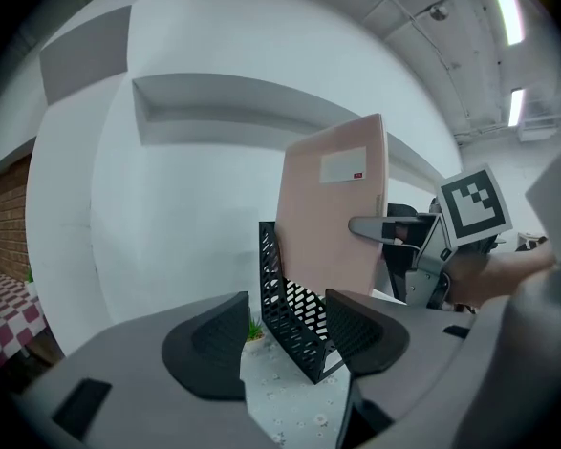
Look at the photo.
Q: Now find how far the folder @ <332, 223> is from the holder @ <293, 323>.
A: About 8.7 inches, straight-line.
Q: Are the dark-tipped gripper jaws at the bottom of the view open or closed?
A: Open
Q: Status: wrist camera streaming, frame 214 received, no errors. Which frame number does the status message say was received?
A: The status message says frame 214 was received.
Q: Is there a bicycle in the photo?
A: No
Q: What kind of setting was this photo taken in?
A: An indoor room with white walls
